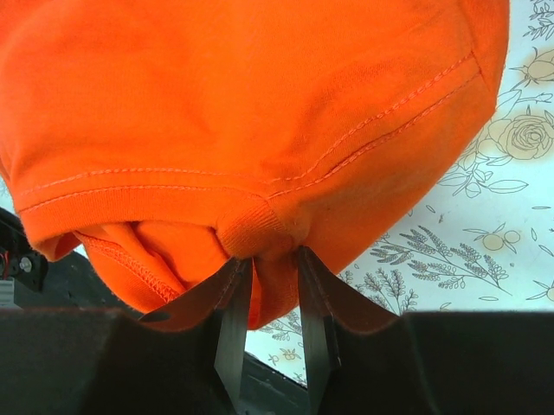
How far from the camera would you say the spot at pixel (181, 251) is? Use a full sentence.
The distance from the camera to the spot at pixel (181, 251) is 17.7 centimetres.
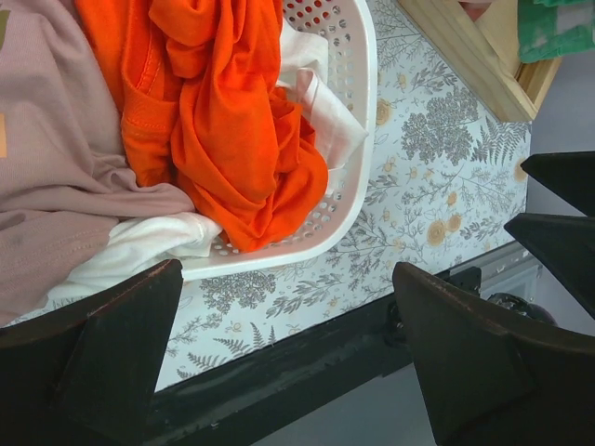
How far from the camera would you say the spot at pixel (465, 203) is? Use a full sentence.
The distance from the camera to the spot at pixel (465, 203) is 54.8 centimetres.
